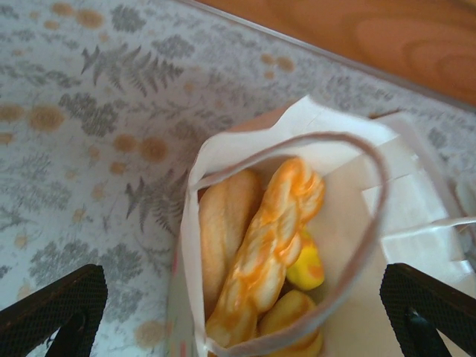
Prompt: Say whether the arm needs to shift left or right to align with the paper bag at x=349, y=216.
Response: Looks like right.

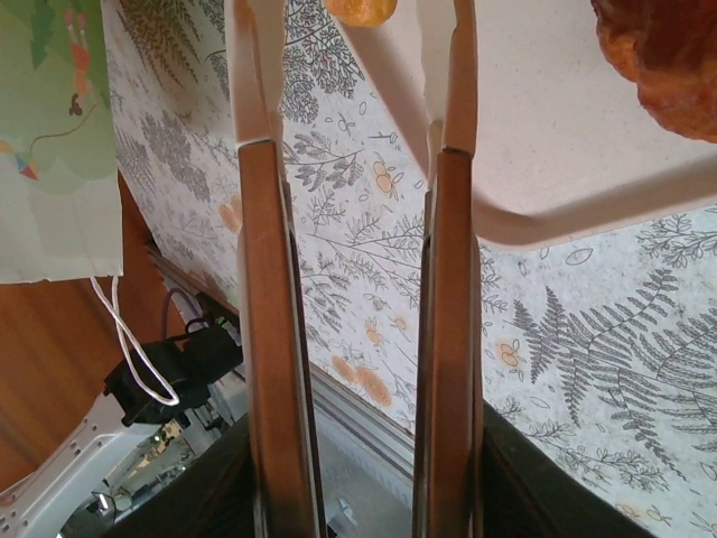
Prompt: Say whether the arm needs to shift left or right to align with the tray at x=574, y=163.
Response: Looks like right.

